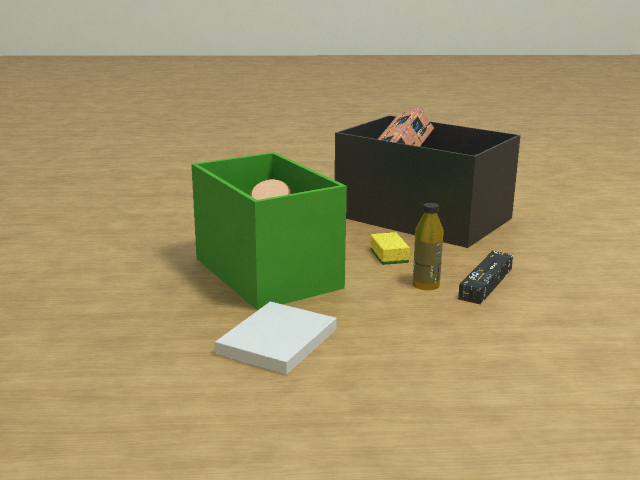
From the viewpoint of this photo, the sponge located at (x=389, y=248) is 1.7 meters away.
Of the box located at (x=276, y=337) and the bottle located at (x=428, y=249), the more distant from the viewpoint is the bottle.
Of the point at (x=301, y=72) and the point at (x=321, y=342), the one in front from the camera's view is the point at (x=321, y=342).
Of the point at (x=277, y=105) and the point at (x=291, y=256), nearest the camera position is the point at (x=291, y=256).
Comparing how far the point at (x=424, y=19) and the point at (x=281, y=299) are from the camera, the nearer is the point at (x=281, y=299).
